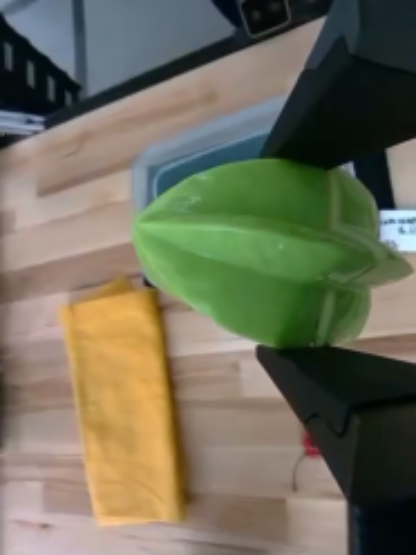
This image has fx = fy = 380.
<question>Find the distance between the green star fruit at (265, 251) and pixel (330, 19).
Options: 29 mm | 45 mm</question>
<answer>45 mm</answer>
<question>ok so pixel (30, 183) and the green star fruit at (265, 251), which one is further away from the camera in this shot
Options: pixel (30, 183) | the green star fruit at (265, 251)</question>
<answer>pixel (30, 183)</answer>
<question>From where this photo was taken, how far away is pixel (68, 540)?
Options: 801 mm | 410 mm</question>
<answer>410 mm</answer>
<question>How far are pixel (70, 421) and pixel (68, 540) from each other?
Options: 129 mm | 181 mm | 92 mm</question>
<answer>129 mm</answer>
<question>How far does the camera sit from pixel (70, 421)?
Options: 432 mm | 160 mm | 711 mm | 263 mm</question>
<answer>432 mm</answer>
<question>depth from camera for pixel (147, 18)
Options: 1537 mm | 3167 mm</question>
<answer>1537 mm</answer>
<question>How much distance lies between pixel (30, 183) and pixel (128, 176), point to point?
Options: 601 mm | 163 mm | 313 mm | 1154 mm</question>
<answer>163 mm</answer>
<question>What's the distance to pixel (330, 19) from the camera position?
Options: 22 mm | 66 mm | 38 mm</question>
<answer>66 mm</answer>
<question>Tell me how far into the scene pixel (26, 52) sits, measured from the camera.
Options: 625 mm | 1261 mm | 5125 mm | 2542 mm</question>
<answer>625 mm</answer>
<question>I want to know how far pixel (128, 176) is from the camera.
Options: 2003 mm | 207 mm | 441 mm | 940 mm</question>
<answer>441 mm</answer>
